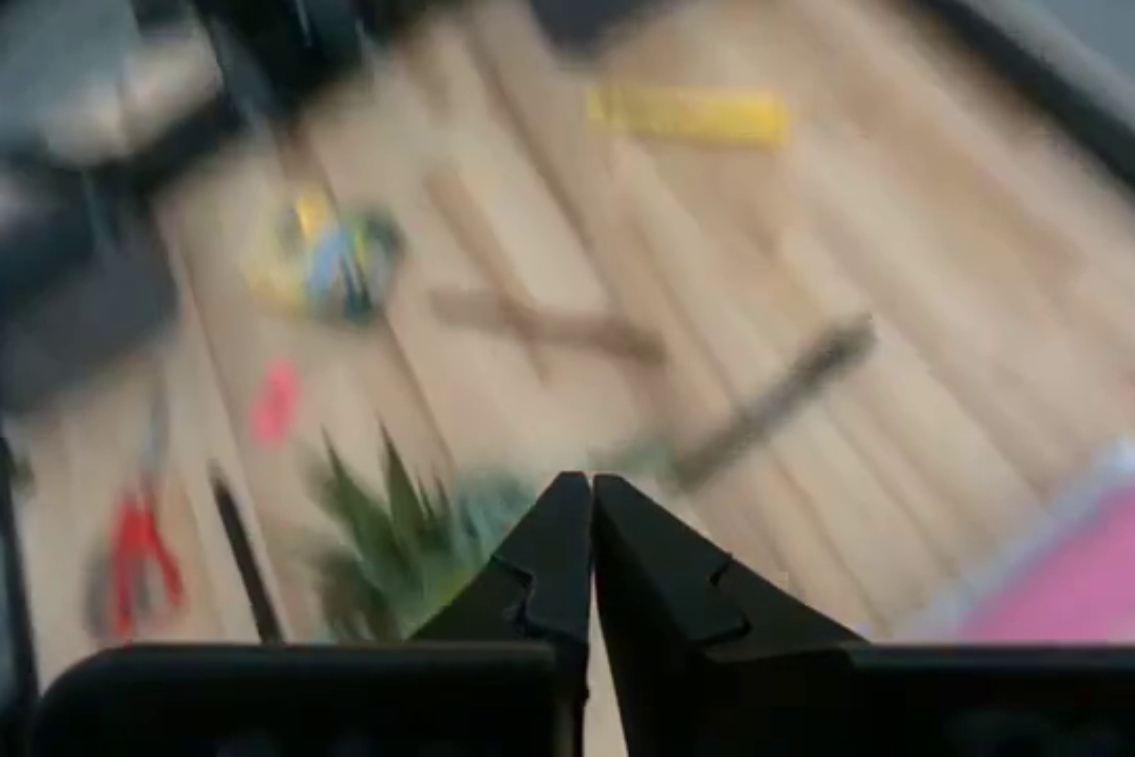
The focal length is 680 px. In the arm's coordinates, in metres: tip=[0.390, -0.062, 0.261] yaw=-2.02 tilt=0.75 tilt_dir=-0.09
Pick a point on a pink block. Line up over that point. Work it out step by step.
Pink block: pixel (1121, 570)
Spot straight below the gripper: (714, 583)
Error right in the image ~ 0.179 m
Error up in the image ~ 0.003 m
Image right, in the arm's axes = (cos(yaw), sin(yaw)) = (cos(-2.02), sin(-2.02)) = (-0.434, -0.901)
Image up, in the arm's axes = (-sin(yaw), cos(yaw)) = (0.901, -0.434)
Move = error right * image right + error up * image up = 0.179 * (-0.434, -0.901) + 0.003 * (0.901, -0.434) = (-0.075, -0.163) m
Goal = tip + move = (0.390, -0.062) + (-0.075, -0.163) = (0.315, -0.225) m
Distance to move = sqrt((-0.075)**2 + (-0.163)**2) = 0.179 m
Lined up to begin with (within 0.02 m)? 0.179 >= 0.02, so no
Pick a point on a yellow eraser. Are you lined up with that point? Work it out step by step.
Yellow eraser: pixel (665, 112)
Spot straight below the gripper: (714, 583)
Error right in the image ~ -0.007 m
Error up in the image ~ 0.301 m
Image right, in the arm's axes = (cos(yaw), sin(yaw)) = (cos(-2.02), sin(-2.02)) = (-0.434, -0.901)
Image up, in the arm's axes = (-sin(yaw), cos(yaw)) = (0.901, -0.434)
Move = error right * image right + error up * image up = -0.007 * (-0.434, -0.901) + 0.301 * (0.901, -0.434) = (0.274, -0.124) m
Goal = tip + move = (0.390, -0.062) + (0.274, -0.124) = (0.664, -0.186) m
Distance to move = sqrt(0.274**2 + (-0.124)**2) = 0.301 m
Lined up (within 0.02 m)? 0.301 >= 0.02, so no
